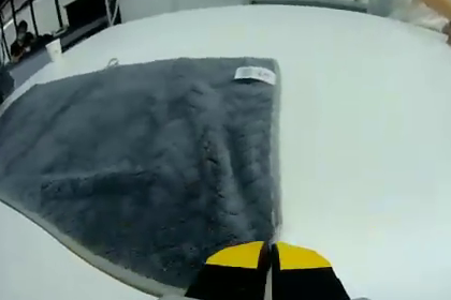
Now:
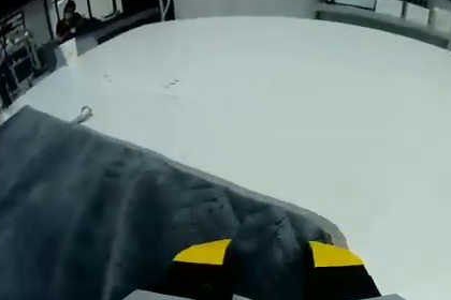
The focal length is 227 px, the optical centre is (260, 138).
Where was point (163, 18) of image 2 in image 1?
[112, 24]
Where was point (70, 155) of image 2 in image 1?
[119, 74]
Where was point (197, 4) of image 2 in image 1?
[142, 8]
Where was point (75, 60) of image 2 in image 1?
[60, 56]
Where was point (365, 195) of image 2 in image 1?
[284, 55]
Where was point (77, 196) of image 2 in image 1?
[139, 79]
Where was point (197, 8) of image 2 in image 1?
[142, 11]
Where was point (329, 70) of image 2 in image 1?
[262, 26]
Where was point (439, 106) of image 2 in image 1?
[333, 33]
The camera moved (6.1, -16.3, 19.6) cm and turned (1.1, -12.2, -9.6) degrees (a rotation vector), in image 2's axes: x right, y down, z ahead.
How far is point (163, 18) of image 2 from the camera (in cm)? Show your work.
In image 1: (112, 24)
Lens distortion: too large to triangulate
Estimated depth: about 226.0 cm
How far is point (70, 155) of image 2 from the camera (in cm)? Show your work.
In image 1: (119, 74)
Lens distortion: too large to triangulate
Estimated depth: about 19.0 cm
